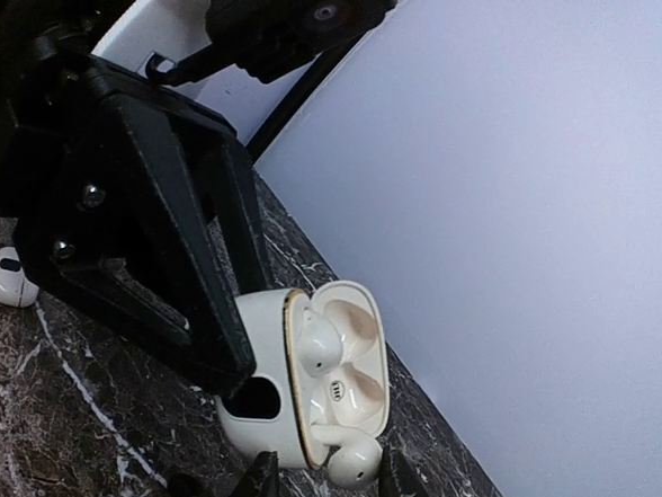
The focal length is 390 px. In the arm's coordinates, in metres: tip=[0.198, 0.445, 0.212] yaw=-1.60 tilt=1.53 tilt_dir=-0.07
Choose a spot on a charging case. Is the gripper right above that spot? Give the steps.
Charging case: at (271, 416)
Going straight down, the gripper lands at: (328, 467)
Error right in the picture ≈ -0.018 m
Error up in the picture ≈ 0.008 m
Picture right, in the arm's axes = (cos(yaw), sin(yaw)) = (cos(-1.60), sin(-1.60)) = (-0.029, -1.000)
Picture up, in the arm's axes = (-sin(yaw), cos(yaw)) = (1.000, -0.029)
Move = error right · picture right + error up · picture up = -0.018 · (-0.029, -1.000) + 0.008 · (1.000, -0.029) = (0.009, 0.018) m
New position = tip + move = (0.198, 0.445) + (0.009, 0.018) = (0.207, 0.463) m
Length of the move = √(0.009² + 0.018²) = 0.02012 m
Lined up (within 0.02 m)? 0.02012 ≥ 0.02, so no
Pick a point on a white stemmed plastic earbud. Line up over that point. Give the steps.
White stemmed plastic earbud: at (354, 467)
Going straight down, the gripper lands at: (328, 467)
Error right in the picture ≈ 0.006 m
Error up in the picture ≈ 0.001 m
Picture right, in the arm's axes = (cos(yaw), sin(yaw)) = (cos(-1.60), sin(-1.60)) = (-0.029, -1.000)
Picture up, in the arm's axes = (-sin(yaw), cos(yaw)) = (1.000, -0.029)
Move = error right · picture right + error up · picture up = 0.006 · (-0.029, -1.000) + 0.001 · (1.000, -0.029) = (0.001, -0.006) m
New position = tip + move = (0.198, 0.445) + (0.001, -0.006) = (0.199, 0.439) m
Length of the move = √(0.001² + (-0.006)²) = 0.006 m
Lined up already (within 0.02 m)? 0.006 < 0.02, so yes
